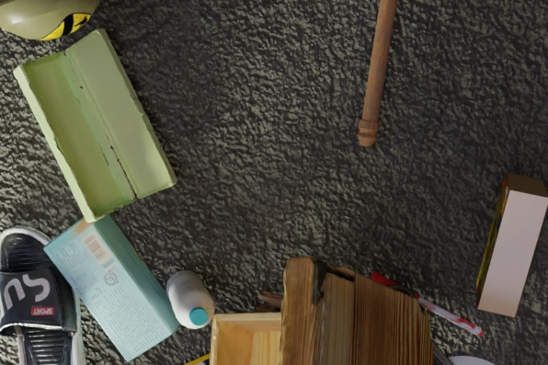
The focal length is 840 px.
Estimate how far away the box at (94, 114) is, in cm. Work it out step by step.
Opposite edges: (55, 52), (129, 203)
Physical span across the view ≈ 18.5 cm
Span in the image = √((129 - 55)² + (203 - 52)²) = 168 px
Depth = focal length · physical span / span in the image = 840 · 18.5 / 168 = 92.5 cm
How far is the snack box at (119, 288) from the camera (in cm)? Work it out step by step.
Opposite edges: (72, 225), (159, 343)
Physical span across the view ≈ 17.6 cm
Span in the image = √((159 - 72)² + (343 - 225)²) = 147 px
Depth = focal length · physical span / span in the image = 840 · 17.6 / 147 = 100.6 cm
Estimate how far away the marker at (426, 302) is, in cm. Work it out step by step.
Opposite edges: (370, 274), (484, 334)
Physical span across the view ≈ 14.6 cm
Span in the image = √((484 - 370)² + (334 - 274)²) = 129 px
Depth = focal length · physical span / span in the image = 840 · 14.6 / 129 = 95.1 cm
